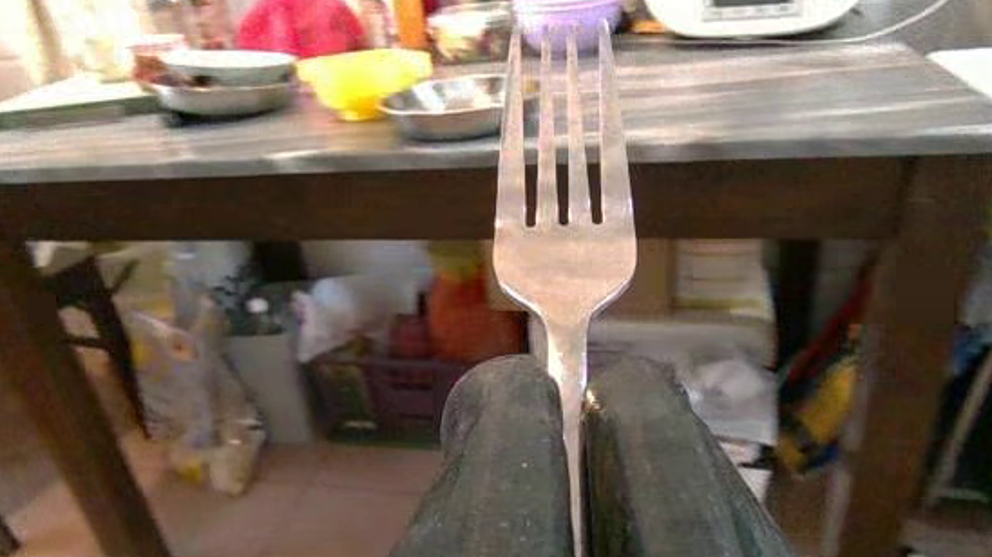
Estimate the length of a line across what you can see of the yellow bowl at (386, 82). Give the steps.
Actual size ≈ 11.6 cm
Endpoints: (316, 91), (427, 77)
Size in the image = √((427 − 316)² + (91 − 77)²) = 112 px
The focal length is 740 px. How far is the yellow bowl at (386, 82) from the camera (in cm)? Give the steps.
Depth = focal length × actual size ÷ size in the image = 740 × 11.6 ÷ 112 = 76.6 cm
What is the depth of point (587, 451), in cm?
8.4
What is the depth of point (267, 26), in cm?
101.3
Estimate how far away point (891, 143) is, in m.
0.554
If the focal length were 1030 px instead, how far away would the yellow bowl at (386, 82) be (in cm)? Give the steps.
Depth = focal length × actual size ÷ size in the image = 1030 × 11.6 ÷ 112 = 106.7 cm
